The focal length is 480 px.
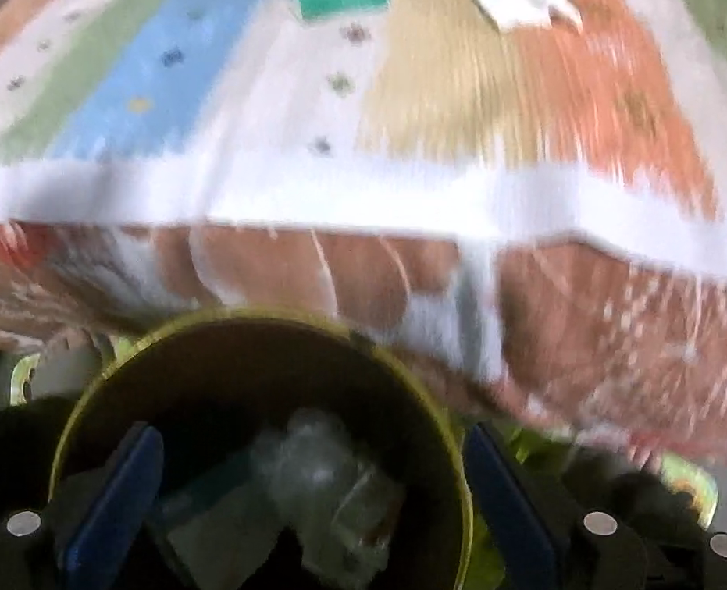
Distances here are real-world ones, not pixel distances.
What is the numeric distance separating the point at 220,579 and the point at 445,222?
32.8 centimetres

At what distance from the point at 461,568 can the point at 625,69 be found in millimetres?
332

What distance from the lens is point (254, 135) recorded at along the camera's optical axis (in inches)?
10.18

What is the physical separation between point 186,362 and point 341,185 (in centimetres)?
15.7

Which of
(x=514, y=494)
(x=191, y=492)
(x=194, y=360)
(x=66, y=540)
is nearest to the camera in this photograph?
(x=66, y=540)

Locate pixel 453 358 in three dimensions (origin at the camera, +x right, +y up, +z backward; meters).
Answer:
(0.050, -0.035, -0.261)

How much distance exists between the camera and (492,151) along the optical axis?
0.238 meters

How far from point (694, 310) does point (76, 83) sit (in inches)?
18.35

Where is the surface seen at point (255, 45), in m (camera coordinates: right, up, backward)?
(-0.073, 0.179, -0.304)

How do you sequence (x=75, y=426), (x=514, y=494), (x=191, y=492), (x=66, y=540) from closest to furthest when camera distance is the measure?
(x=66, y=540) → (x=514, y=494) → (x=75, y=426) → (x=191, y=492)

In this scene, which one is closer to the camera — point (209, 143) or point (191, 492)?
point (209, 143)

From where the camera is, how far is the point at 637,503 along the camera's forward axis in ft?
0.969

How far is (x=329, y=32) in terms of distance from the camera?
0.302m

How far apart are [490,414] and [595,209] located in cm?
14.9

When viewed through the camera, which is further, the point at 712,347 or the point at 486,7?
the point at 486,7

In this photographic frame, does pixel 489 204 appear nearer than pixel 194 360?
Yes

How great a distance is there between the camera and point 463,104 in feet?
0.851

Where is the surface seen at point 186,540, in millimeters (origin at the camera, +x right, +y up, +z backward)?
(-139, -199, -332)

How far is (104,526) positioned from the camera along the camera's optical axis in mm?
68

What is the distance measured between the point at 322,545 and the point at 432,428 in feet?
0.634

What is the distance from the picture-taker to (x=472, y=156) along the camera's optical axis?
0.238 metres

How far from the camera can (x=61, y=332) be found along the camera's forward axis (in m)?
0.537

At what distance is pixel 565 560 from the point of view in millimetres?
65
